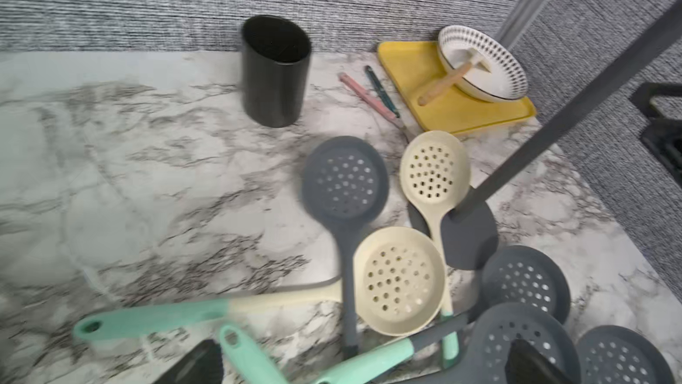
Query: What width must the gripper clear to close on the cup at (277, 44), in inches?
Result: About 2.8 in
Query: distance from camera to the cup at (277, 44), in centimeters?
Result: About 36.0 cm
